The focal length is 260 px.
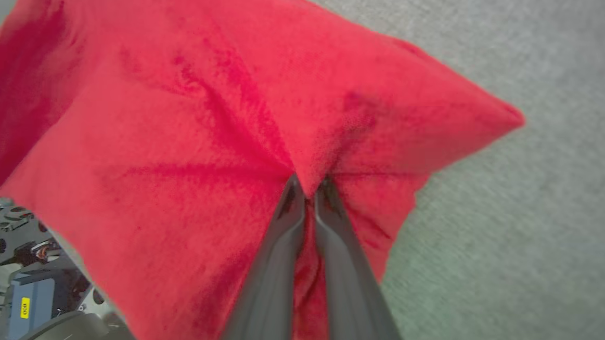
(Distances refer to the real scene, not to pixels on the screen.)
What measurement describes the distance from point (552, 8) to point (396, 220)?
0.110 m

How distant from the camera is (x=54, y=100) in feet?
0.480

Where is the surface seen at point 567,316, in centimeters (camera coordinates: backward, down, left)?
(-9.2, 5.7, -10.3)

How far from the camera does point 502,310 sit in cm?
9.6

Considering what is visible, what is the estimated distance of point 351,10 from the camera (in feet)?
0.365

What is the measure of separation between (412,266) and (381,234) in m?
0.018

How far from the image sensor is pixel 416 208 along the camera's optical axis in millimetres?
103

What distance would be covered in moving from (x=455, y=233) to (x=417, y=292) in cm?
2.9

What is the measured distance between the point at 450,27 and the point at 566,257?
0.337 feet

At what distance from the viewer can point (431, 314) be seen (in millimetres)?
102

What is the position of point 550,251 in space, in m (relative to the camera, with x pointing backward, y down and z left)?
(-0.093, 0.032, -0.096)

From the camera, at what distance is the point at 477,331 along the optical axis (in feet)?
0.322

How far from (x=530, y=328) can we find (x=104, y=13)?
0.813 feet

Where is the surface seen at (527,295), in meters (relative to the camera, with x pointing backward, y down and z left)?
(-0.094, 0.049, -0.088)

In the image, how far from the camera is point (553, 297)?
0.304 feet

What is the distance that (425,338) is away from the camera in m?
0.102

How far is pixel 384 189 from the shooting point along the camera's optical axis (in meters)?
0.099

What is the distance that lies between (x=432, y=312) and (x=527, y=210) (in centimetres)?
5.5
